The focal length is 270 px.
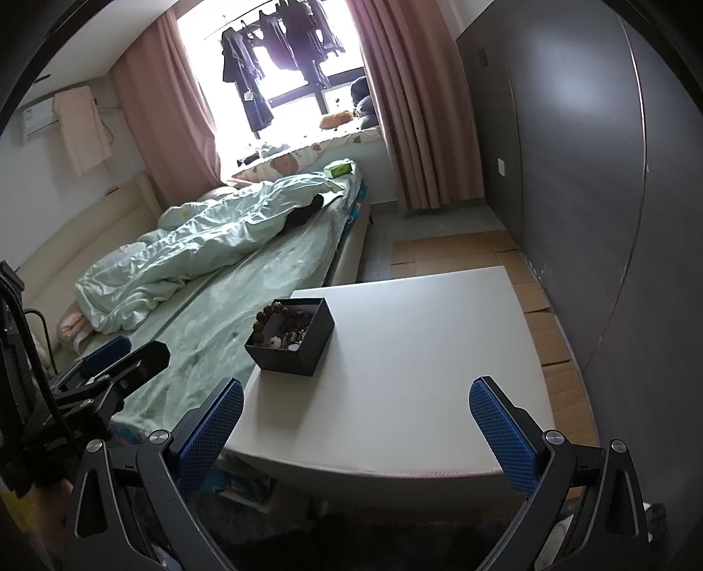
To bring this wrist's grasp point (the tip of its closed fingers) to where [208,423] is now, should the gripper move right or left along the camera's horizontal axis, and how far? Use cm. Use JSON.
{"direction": "left", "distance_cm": 5.2}

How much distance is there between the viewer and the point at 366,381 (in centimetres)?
35.7

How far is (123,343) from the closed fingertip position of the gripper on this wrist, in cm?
21.4

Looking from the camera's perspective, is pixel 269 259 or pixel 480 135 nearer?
pixel 269 259

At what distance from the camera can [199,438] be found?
70 mm

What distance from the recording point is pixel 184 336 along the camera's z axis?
1.867 feet

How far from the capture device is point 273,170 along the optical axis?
1.752 meters

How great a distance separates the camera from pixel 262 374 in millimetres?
414

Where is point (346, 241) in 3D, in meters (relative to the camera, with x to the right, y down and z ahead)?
(-0.037, -0.257, 1.115)

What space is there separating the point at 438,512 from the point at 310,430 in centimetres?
44.7

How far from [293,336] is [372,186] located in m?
1.597

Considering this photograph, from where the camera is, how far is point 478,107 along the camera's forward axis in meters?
1.133

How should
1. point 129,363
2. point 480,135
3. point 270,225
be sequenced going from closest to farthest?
1. point 129,363
2. point 270,225
3. point 480,135

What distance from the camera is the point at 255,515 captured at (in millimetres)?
417

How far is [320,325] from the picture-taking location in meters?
0.417

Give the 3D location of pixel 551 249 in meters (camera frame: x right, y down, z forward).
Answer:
(0.719, -0.196, 0.792)

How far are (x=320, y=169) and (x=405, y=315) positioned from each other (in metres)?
1.624

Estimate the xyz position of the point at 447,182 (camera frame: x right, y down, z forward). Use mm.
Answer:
(596, -775, 1561)

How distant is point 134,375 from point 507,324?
1.370 feet

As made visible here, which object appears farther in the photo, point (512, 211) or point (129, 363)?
point (512, 211)

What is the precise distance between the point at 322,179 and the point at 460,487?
1.014 meters

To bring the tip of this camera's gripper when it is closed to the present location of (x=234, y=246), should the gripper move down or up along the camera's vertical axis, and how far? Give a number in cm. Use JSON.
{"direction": "up", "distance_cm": 21.9}

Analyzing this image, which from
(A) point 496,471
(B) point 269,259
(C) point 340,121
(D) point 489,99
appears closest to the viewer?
(A) point 496,471

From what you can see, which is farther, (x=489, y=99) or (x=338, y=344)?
(x=489, y=99)

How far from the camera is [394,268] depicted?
1.337 metres

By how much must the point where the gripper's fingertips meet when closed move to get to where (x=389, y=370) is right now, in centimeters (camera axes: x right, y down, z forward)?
(4.6, 5.7, 23.2)

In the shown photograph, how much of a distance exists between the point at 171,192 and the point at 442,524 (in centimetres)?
266.4
